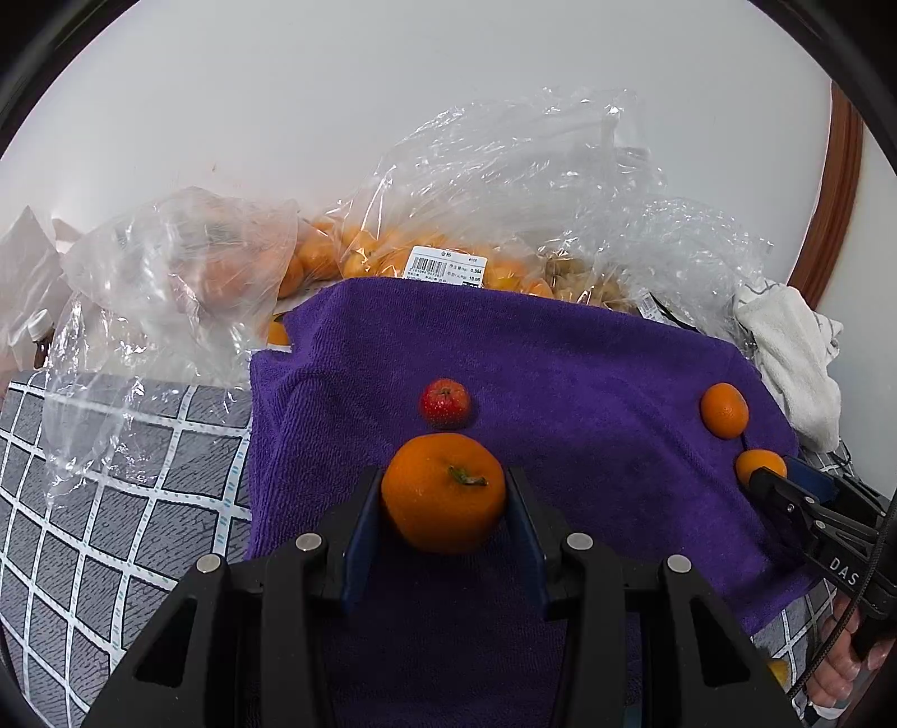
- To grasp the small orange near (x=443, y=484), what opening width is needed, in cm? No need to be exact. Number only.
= 4
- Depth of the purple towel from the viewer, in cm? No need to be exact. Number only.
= 19
